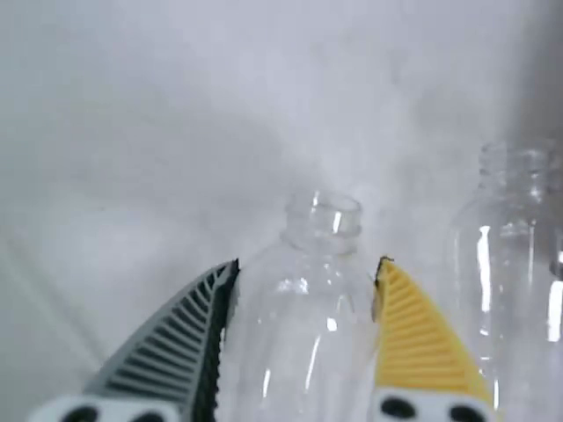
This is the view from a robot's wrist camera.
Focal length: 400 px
farther item, point column 224, row 314 vs point column 404, row 185:
Point column 404, row 185.
closer to camera (point column 274, row 329 vs point column 329, row 61):
Point column 329, row 61.
point column 236, row 137 camera depth:
13 cm.
estimated 3D distance, point column 329, row 61 to point column 224, row 314:
8 cm.
